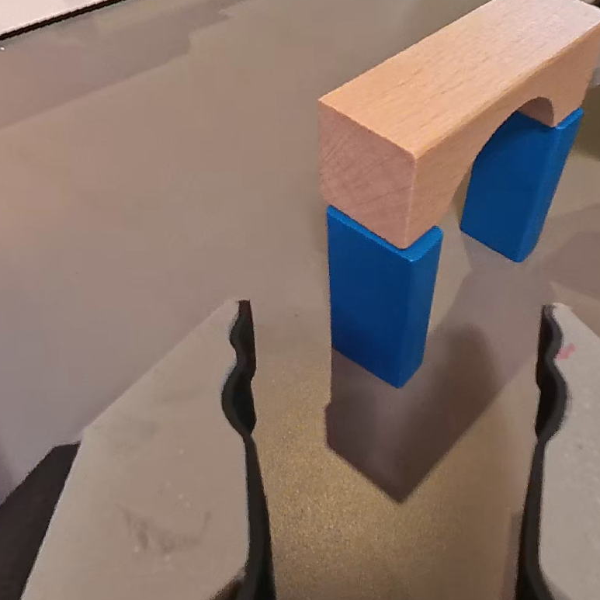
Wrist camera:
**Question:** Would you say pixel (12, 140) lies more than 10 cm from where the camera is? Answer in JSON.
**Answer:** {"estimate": true}

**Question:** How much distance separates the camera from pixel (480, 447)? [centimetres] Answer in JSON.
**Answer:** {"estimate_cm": 18.5}

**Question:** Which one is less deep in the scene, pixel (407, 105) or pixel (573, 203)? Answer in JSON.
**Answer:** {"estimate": "pixel (407, 105)"}

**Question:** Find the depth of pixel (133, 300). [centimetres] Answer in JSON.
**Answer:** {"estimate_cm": 23.2}

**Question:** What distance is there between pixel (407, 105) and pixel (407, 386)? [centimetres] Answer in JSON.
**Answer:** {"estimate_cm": 9.3}

